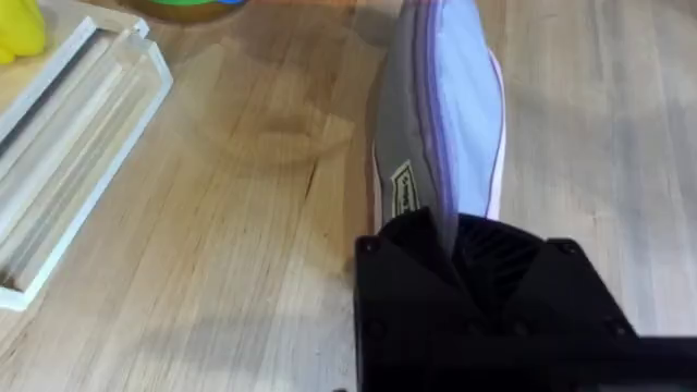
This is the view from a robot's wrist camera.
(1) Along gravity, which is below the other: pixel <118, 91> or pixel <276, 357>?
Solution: Pixel <276, 357>.
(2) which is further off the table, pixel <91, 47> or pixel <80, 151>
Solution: Pixel <91, 47>.
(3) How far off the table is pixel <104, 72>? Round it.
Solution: Approximately 4 cm.
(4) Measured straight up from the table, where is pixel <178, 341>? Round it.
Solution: Approximately 0 cm.
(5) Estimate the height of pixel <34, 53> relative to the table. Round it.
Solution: Approximately 6 cm.
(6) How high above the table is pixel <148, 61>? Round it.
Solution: Approximately 3 cm.
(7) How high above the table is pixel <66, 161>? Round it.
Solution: Approximately 2 cm.
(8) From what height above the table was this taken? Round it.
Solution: Approximately 26 cm.
